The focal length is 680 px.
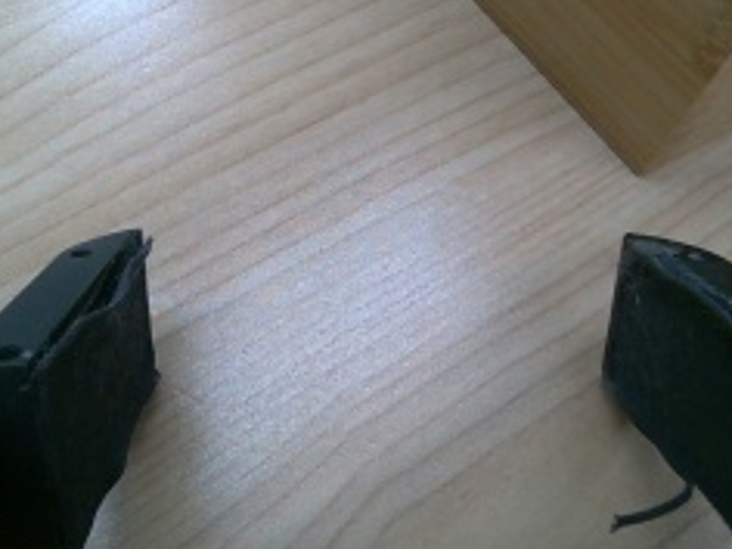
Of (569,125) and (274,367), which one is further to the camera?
(569,125)

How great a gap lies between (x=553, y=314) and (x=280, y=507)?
0.176 ft

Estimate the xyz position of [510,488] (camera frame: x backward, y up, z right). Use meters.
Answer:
(-0.101, -0.032, 0.021)

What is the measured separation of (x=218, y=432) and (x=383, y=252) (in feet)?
0.134

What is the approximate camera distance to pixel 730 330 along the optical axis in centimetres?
7.2

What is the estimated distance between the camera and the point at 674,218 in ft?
0.406

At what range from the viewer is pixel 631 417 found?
0.331 ft

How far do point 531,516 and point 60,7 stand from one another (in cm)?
13.4

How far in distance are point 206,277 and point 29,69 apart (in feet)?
0.200

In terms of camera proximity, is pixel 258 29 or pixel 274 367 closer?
pixel 274 367

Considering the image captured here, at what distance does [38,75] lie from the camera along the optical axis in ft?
0.425

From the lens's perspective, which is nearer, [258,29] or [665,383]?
[665,383]

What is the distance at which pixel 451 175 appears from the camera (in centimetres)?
12.5

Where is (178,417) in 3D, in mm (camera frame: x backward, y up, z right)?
(-102, -22, -29)

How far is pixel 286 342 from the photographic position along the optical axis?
0.109 metres

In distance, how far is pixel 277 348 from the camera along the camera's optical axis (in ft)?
0.355

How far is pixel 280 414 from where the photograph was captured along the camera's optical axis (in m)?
0.104

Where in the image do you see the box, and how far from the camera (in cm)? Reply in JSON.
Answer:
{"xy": [618, 1], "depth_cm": 11.4}
